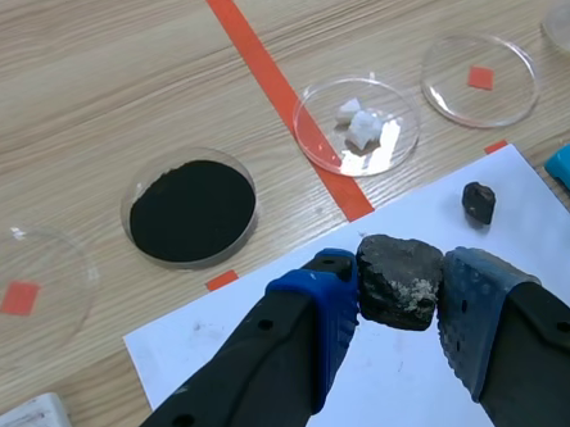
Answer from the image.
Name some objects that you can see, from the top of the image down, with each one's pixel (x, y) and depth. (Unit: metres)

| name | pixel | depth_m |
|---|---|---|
| clear petri dish | [447, 64] | 0.403 |
| clear petri dish | [322, 141] | 0.369 |
| black powder | [197, 209] | 0.340 |

